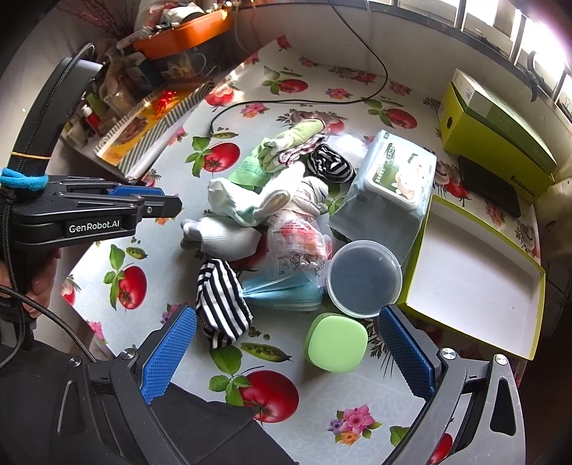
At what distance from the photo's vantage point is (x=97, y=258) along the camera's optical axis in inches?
11.66

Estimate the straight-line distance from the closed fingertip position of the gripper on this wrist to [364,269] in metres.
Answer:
0.092

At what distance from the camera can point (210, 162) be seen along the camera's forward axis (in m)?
0.337

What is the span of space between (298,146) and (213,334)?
0.822ft

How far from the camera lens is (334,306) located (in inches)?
9.05

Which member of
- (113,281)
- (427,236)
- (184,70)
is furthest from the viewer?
(184,70)

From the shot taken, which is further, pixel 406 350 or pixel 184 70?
pixel 184 70

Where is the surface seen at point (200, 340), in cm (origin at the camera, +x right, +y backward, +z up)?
(-10.3, -23.4, -11.8)

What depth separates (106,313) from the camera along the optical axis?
0.258 meters

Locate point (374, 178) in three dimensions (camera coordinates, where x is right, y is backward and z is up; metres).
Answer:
(0.094, -0.213, 0.069)

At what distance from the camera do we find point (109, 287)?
10.79 inches

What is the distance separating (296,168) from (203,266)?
15.8 cm

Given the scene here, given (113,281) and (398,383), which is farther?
(113,281)

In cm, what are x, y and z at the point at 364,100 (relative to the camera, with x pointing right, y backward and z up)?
(16.5, -37.1, 30.0)

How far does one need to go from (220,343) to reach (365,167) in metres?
0.254

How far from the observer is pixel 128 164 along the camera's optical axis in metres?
0.363

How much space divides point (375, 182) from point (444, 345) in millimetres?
215

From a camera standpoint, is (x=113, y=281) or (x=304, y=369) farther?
(x=113, y=281)

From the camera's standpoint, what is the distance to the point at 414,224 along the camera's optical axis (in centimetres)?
20.1

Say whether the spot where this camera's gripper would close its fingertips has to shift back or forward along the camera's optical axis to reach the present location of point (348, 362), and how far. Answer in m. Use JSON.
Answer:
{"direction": "forward", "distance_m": 0.029}

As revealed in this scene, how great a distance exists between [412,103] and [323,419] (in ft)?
1.958

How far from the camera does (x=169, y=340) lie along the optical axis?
82 millimetres

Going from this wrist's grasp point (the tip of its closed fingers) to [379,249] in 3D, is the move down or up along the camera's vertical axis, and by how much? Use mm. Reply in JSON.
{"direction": "up", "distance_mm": 31}

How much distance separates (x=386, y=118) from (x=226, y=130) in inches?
12.15

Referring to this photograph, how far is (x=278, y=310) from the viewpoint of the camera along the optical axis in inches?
9.45

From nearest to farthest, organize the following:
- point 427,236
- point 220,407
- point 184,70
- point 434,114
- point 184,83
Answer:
point 220,407 < point 427,236 < point 434,114 < point 184,70 < point 184,83

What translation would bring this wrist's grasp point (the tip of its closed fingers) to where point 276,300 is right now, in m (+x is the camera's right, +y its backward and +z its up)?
(-0.010, -0.091, -0.022)
